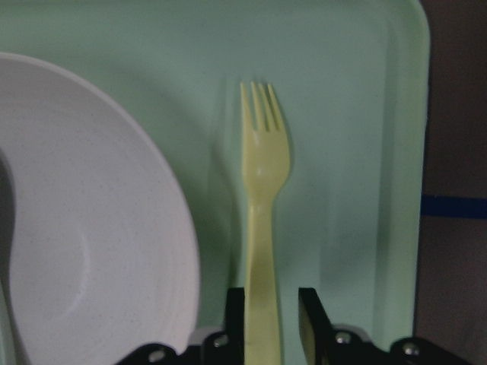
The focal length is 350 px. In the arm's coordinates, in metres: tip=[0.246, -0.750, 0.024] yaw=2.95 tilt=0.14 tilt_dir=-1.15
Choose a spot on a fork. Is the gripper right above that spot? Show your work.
Fork: at (266, 163)
Spot straight below the gripper: (271, 302)
Error right in the picture: about 0.000 m
Error up in the picture: about 0.068 m
Picture right, in the arm's axes = (cos(yaw), sin(yaw)) = (cos(2.95), sin(2.95)) = (-0.982, 0.190)
Picture up, in the arm's axes = (-sin(yaw), cos(yaw)) = (-0.190, -0.982)
Move = error right * picture right + error up * picture up = 0.000 * (-0.982, 0.190) + 0.068 * (-0.190, -0.982) = (-0.013, -0.067) m
New position = tip + move = (0.246, -0.750) + (-0.013, -0.067) = (0.233, -0.817) m
Distance to move = sqrt((-0.013)^2 + (-0.067)^2) = 0.068 m
Lined up (within 0.02 m)? 0.068 >= 0.02, so no
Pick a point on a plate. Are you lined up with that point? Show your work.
Plate: at (102, 270)
Spot straight below the gripper: (271, 302)
Error right in the picture: about -0.084 m
Error up in the picture: about 0.017 m
Picture right, in the arm's axes = (cos(yaw), sin(yaw)) = (cos(2.95), sin(2.95)) = (-0.982, 0.190)
Picture up, in the arm's axes = (-sin(yaw), cos(yaw)) = (-0.190, -0.982)
Move = error right * picture right + error up * picture up = -0.084 * (-0.982, 0.190) + 0.017 * (-0.190, -0.982) = (0.079, -0.033) m
New position = tip + move = (0.246, -0.750) + (0.079, -0.033) = (0.325, -0.783) m
Distance to move = sqrt(0.079^2 + (-0.033)^2) = 0.086 m
Lined up (within 0.02 m)? 0.086 >= 0.02, so no
